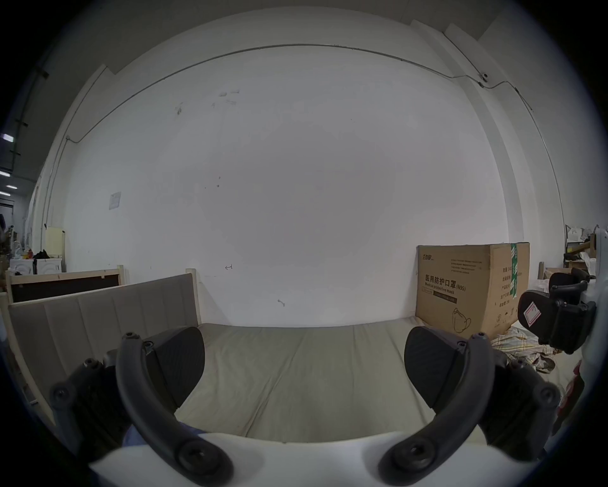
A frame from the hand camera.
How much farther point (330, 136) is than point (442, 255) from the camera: 28.1cm.
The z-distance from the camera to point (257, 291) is 107.8cm.
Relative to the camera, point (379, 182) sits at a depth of 109.8cm.
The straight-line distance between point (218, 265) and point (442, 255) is 137.2cm.
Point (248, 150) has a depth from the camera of 110.0cm.
